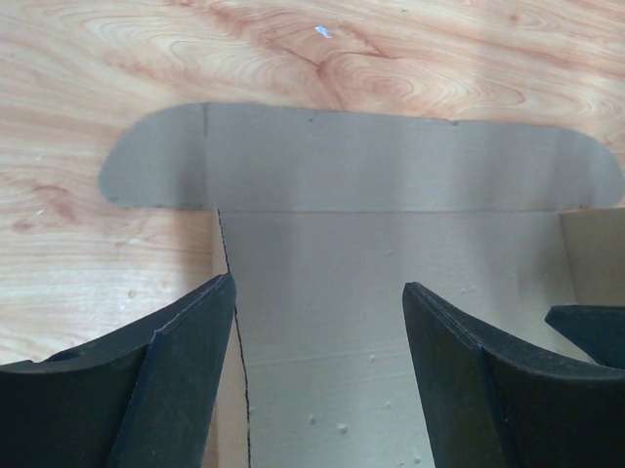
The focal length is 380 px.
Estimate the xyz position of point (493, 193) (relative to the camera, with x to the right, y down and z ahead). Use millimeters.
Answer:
(123, -31, 267)

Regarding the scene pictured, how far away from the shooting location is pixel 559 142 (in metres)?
0.279

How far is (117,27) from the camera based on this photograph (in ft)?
0.628

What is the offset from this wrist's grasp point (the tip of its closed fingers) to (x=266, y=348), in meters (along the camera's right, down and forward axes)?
(-0.029, 0.044, 0.066)

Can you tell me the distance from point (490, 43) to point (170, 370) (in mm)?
276

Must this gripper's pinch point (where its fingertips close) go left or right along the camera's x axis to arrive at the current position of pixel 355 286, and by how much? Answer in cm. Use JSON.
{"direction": "right", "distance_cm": 2.5}

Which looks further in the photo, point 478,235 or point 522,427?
point 478,235

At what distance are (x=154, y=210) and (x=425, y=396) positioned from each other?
6.45 inches

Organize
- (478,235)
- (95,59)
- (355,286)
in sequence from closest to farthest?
(95,59), (355,286), (478,235)

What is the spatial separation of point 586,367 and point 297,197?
177 millimetres

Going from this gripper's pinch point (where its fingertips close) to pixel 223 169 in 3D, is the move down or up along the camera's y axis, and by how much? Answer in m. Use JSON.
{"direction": "up", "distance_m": 0.057}

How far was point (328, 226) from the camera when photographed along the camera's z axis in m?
0.235

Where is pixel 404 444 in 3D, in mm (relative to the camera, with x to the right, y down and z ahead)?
(51, 122, 223)

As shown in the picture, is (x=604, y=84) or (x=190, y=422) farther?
(x=604, y=84)

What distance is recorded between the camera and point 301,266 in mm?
233

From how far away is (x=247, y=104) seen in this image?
0.214 m

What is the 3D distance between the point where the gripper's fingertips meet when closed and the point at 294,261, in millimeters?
83

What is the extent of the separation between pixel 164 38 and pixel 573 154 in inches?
11.39

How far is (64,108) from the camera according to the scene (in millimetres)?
188

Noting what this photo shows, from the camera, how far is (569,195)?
287 millimetres

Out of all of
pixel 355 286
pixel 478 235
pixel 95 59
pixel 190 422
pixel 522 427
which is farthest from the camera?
pixel 478 235

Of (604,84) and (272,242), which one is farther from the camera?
(604,84)

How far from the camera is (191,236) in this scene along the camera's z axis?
8.36 inches

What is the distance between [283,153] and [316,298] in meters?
0.090

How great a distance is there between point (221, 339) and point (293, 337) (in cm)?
9.9

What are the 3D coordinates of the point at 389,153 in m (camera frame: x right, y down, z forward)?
(0.045, -0.053, 0.241)

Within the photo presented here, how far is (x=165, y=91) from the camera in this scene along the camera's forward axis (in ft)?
0.658
